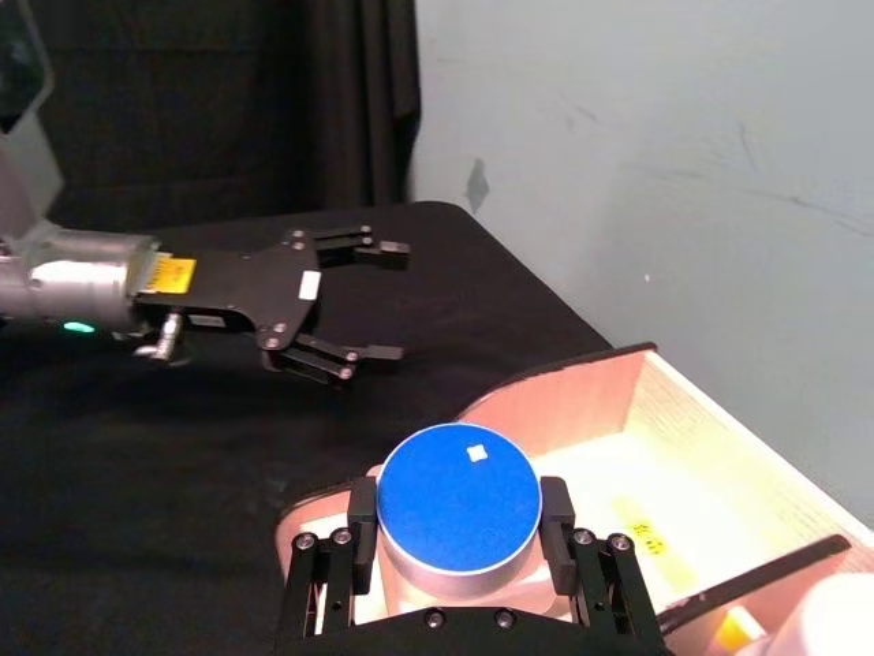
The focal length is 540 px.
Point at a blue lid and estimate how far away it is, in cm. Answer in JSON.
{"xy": [459, 488], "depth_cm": 14.8}
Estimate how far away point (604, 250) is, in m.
0.500
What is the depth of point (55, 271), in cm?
28.4
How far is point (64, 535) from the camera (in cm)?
32.5
